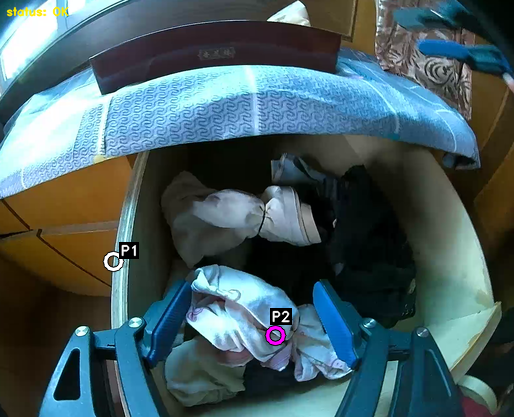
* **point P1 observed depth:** 8.8 cm
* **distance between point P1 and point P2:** 10.4 cm
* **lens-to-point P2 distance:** 10.7 cm
